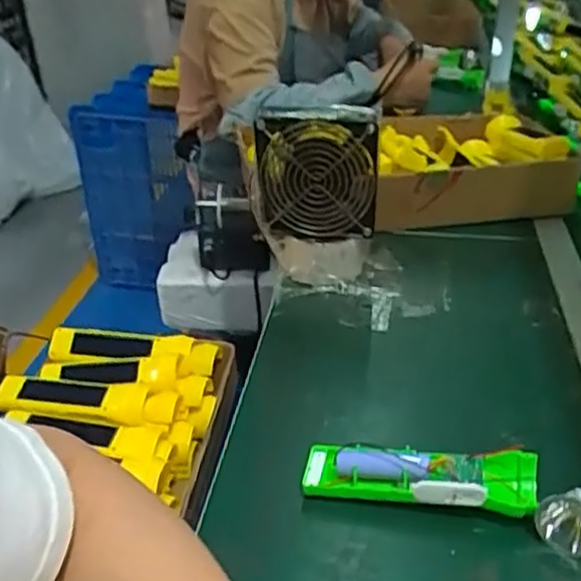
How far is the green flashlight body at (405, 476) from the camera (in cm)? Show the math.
Endpoints: (302, 477), (537, 484)
Actual size ≈ 16.7 cm
Size in the image = √((537 − 302)² + (484 − 477)²) = 235 px
Focal length ≈ 690 px
Distance = focal length × actual size / size in the image = 690 × 16.7 / 235 = 49.0 cm
